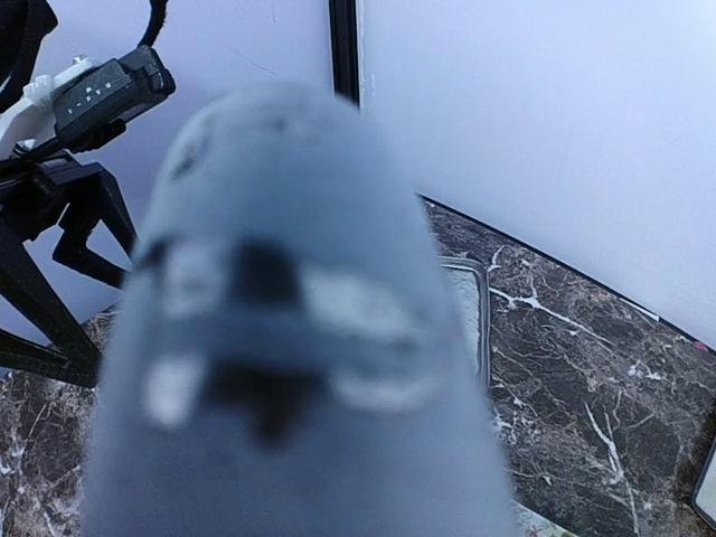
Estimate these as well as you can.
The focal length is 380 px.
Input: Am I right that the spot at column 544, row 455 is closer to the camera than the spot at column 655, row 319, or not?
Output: yes
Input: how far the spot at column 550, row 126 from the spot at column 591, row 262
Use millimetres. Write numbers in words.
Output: one hundred seventy-eight millimetres
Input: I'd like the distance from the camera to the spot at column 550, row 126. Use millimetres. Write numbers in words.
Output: three hundred eighty-six millimetres
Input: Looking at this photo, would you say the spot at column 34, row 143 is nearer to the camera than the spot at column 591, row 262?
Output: yes
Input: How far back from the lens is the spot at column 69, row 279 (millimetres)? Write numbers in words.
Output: three hundred ninety-eight millimetres
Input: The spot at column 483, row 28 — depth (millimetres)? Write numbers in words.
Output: three hundred eighty millimetres
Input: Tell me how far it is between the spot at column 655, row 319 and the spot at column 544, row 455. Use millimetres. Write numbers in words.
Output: two hundred fifty-eight millimetres
